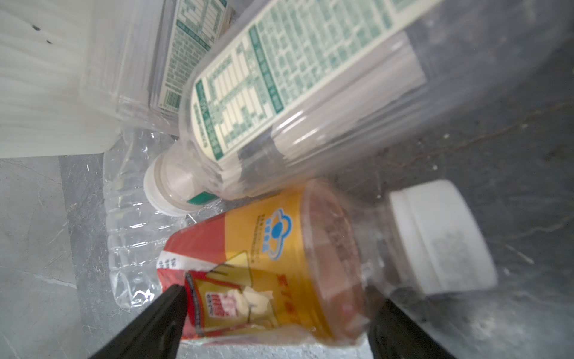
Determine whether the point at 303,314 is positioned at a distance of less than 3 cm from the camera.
no
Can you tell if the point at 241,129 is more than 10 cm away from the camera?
no
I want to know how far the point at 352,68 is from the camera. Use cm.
4.8 cm
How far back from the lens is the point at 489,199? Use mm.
78 mm
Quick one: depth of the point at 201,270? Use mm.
83 mm
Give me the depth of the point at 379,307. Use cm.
7.2 cm
